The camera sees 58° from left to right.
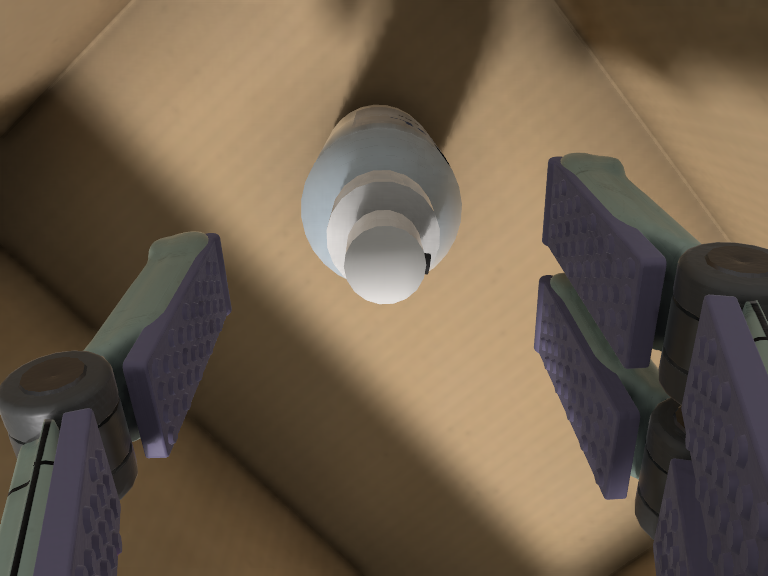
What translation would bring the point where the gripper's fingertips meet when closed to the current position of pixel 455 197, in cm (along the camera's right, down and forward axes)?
(1.7, -2.5, 3.7)

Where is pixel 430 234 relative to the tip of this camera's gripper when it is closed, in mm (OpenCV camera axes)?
(10, -14, 14)

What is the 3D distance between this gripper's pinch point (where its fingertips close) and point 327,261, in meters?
0.045

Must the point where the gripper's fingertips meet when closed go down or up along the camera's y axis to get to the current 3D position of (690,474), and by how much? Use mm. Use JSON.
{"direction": "down", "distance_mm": 23}

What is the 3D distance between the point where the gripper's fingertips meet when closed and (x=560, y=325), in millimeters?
35

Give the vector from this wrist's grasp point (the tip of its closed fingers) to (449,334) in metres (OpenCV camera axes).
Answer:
(0.027, 0.017, 0.150)

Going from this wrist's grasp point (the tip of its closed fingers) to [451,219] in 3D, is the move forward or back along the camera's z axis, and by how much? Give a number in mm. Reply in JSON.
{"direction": "forward", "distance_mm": 37}

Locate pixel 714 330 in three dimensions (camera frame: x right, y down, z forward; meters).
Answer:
(0.037, 0.005, 0.077)

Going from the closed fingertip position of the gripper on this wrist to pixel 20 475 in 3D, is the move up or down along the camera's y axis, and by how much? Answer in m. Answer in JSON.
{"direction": "down", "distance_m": 0.021}

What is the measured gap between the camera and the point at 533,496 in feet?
1.005

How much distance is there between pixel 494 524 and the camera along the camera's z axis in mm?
311

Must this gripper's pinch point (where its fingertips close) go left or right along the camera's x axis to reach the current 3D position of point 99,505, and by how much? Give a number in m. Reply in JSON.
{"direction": "left", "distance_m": 0.034}

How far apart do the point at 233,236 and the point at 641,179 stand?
0.519 feet

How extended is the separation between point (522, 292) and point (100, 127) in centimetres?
17.3

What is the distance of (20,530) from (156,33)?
8.28 inches

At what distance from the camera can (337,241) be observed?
0.475 feet

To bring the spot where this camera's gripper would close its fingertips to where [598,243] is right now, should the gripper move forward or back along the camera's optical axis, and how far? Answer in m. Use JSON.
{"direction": "back", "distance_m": 0.024}

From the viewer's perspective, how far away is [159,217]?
0.263m

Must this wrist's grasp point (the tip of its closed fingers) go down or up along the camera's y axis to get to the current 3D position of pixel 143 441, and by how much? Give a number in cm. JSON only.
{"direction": "down", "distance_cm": 2.1}

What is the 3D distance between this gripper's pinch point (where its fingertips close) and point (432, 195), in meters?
0.040
